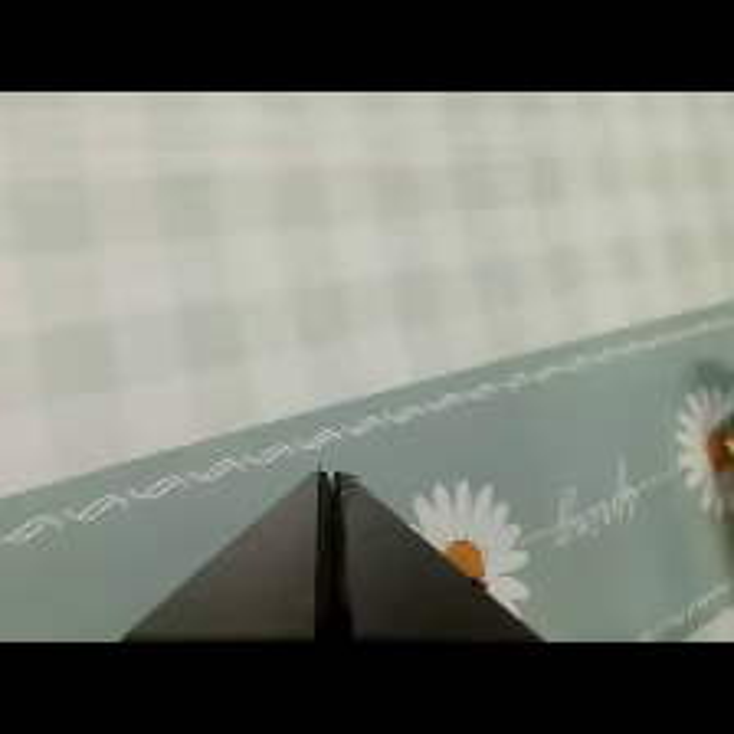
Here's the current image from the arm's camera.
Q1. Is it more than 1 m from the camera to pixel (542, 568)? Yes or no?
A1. No

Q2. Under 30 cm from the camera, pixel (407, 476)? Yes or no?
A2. No

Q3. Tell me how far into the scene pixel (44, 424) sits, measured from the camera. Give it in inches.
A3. 15.8 in from the camera.

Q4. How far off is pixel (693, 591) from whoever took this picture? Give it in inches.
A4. It's roughly 25.1 in from the lens.

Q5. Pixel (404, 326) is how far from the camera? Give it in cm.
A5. Looks like 53.1 cm.

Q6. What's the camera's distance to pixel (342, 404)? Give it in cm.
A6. Maybe 49.7 cm.

